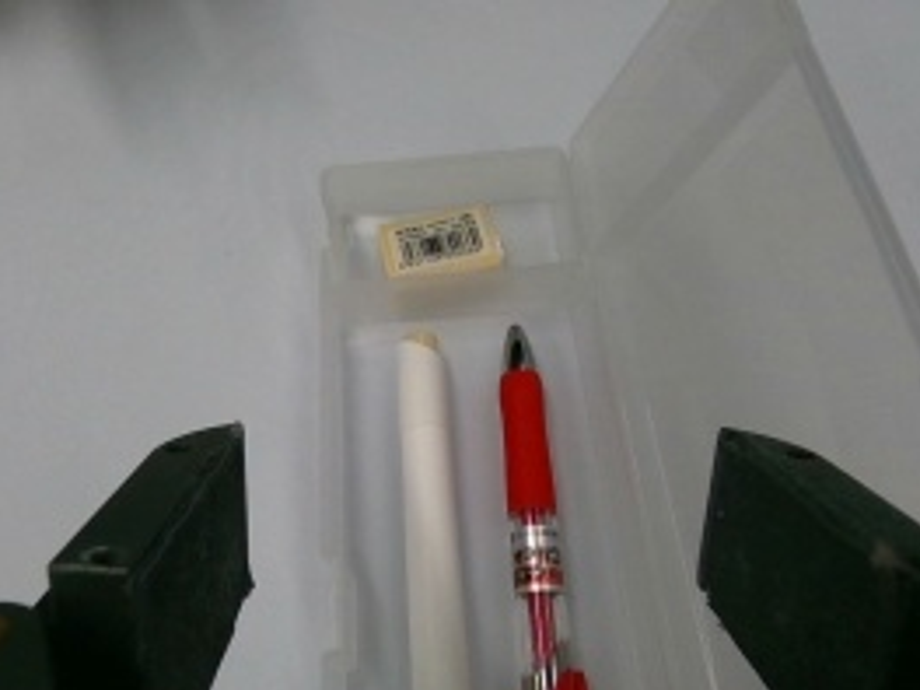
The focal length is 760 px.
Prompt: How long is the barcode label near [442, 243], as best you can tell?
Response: 3.3 centimeters

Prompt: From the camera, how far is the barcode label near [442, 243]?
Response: 21.4 centimeters

